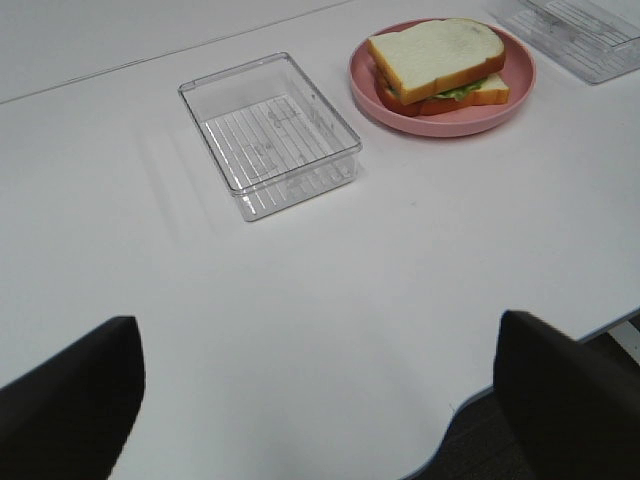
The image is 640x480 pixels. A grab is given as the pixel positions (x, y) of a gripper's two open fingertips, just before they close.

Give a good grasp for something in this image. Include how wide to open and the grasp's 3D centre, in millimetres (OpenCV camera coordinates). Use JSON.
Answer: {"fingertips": [[307, 132], [347, 116]], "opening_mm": 49, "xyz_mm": [10, -101, 530]}

